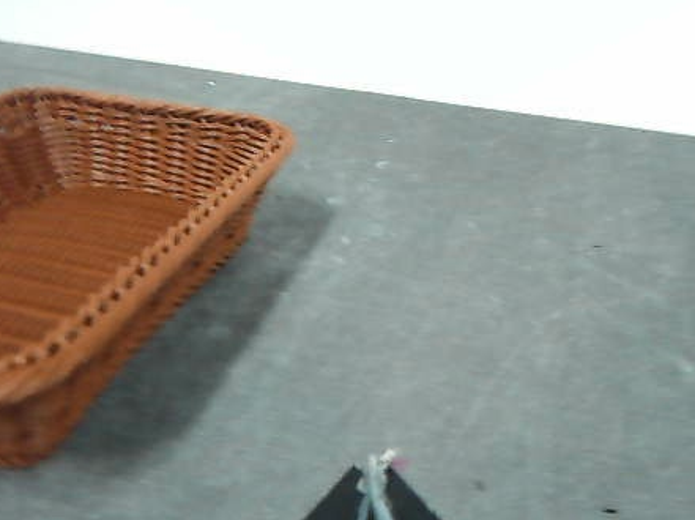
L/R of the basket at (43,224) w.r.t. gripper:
left
